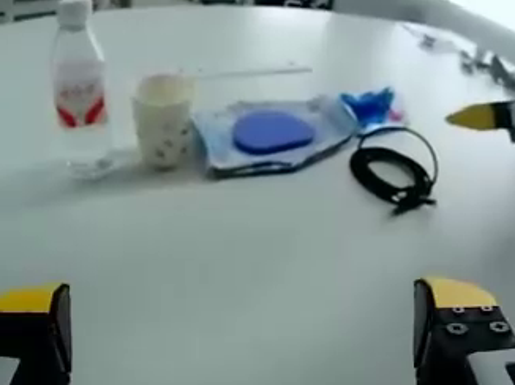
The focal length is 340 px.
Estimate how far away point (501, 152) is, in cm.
47.1
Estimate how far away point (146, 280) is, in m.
0.238
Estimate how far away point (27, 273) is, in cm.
22.0
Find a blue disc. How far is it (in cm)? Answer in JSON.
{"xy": [264, 133], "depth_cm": 40.8}
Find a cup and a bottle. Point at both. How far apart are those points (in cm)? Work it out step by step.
Cup: pixel (172, 125), depth ≈ 32.0 cm
Bottle: pixel (78, 59), depth ≈ 25.8 cm
Gap in the image plane ≈ 9.2 cm
Depth gap = 32.0 − 25.8 = 6.2 cm
Distance = √(gap in the image plane² + depth gap²) = √(9.2² + 6.2²) = 11.1 cm
